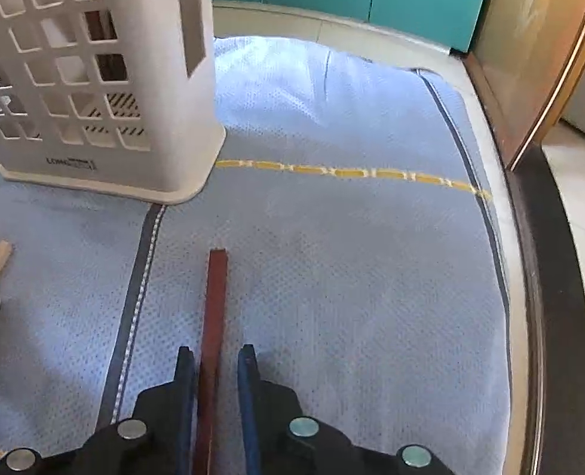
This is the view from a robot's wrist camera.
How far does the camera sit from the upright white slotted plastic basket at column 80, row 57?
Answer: 107 mm
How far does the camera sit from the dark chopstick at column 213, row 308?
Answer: 138 mm
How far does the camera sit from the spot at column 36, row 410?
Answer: 105 mm
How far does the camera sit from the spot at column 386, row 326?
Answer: 141 mm
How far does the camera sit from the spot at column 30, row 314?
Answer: 127 mm
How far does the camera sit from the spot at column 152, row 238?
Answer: 155 mm
